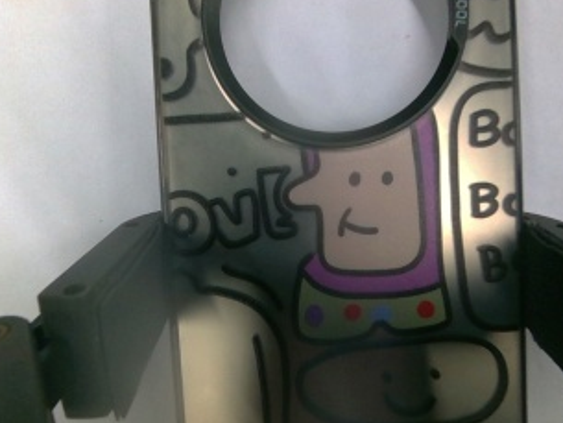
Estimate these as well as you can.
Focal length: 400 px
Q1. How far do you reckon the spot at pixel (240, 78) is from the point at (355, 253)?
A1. ~0.048 m

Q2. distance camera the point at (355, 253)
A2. ~0.077 m

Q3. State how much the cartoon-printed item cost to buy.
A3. The photo doesn't show what it cost, so I can't tell.

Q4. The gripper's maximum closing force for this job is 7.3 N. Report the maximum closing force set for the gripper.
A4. The maximum closing force is set to 7.3 N.

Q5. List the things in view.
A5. a cartoon-printed phone case, two dark gripper fingers, a pale surface

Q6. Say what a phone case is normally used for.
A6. protecting a phone

